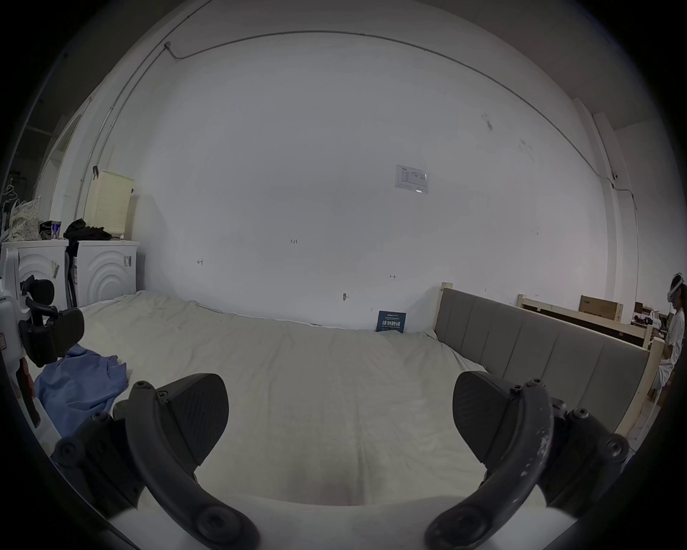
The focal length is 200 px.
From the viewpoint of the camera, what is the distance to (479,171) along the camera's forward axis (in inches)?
46.82

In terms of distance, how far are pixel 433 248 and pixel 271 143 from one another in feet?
4.164

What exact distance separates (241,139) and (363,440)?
5.502 ft

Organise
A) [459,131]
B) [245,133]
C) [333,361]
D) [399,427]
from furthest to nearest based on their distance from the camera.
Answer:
[459,131] → [245,133] → [333,361] → [399,427]

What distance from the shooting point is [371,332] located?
1128 mm

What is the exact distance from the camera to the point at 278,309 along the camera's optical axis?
118.9 cm

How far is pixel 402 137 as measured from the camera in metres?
1.144

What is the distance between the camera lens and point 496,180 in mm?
1200

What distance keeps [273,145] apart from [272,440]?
1472 millimetres

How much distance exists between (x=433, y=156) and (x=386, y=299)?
3.398 feet

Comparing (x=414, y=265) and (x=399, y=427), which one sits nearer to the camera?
(x=399, y=427)

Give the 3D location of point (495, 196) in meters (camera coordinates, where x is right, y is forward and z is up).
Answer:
(1.170, 1.210, 0.611)

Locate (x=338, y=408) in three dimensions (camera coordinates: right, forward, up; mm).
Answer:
(-14, 464, -349)

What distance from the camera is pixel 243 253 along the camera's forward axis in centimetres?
115.6

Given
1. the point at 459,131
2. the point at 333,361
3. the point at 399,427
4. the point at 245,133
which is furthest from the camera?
the point at 459,131

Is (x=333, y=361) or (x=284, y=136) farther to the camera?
(x=284, y=136)

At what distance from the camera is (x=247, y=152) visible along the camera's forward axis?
110.1 cm

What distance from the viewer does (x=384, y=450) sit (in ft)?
1.071

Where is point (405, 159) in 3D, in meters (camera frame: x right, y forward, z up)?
(0.405, 1.161, 0.760)

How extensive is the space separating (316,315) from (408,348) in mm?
575

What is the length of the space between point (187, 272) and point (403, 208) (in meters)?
1.509

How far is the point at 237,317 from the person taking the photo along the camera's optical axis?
3.361 feet
